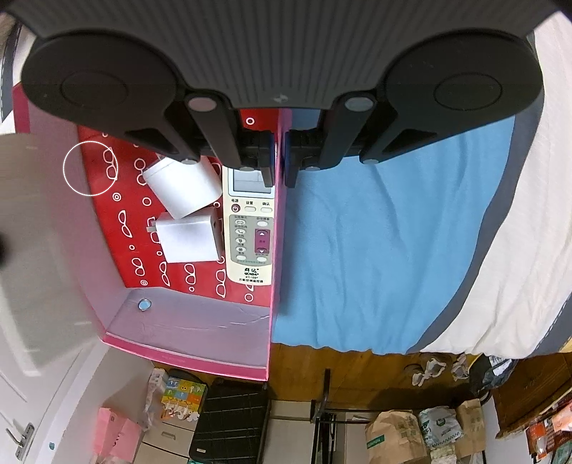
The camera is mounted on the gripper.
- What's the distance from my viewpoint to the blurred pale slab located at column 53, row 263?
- Somewhere near 0.179 m.
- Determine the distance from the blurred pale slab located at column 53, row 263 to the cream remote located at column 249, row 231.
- Somewhere around 0.193 m.
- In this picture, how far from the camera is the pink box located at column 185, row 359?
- About 0.250 m.
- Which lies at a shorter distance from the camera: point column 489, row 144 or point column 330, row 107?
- Point column 330, row 107.
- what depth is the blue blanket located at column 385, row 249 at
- Somewhere near 0.261 m.
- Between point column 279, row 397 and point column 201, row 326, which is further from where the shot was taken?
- Point column 279, row 397 sits farther back.
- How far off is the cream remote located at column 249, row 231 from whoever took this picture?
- The camera is 0.230 m from the cream remote located at column 249, row 231.
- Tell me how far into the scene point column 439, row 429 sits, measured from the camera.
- Looks like 0.878 m.
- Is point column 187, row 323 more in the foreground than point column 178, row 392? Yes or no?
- yes
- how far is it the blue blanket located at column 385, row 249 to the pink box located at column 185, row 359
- My estimate is 0.239 m.
